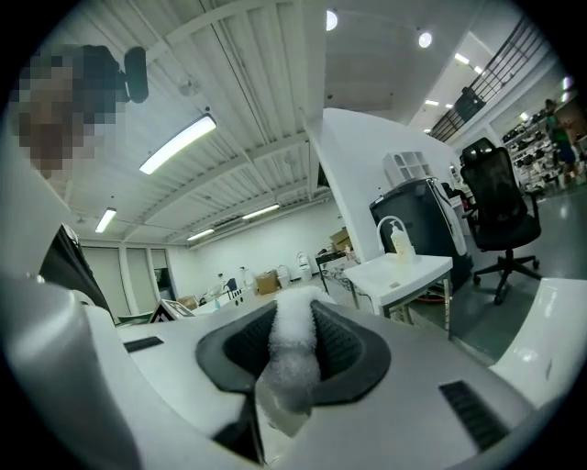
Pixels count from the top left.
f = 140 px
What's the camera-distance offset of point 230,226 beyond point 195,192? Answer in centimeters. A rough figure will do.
about 213 cm
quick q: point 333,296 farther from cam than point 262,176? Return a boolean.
false
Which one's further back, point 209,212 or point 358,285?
point 209,212
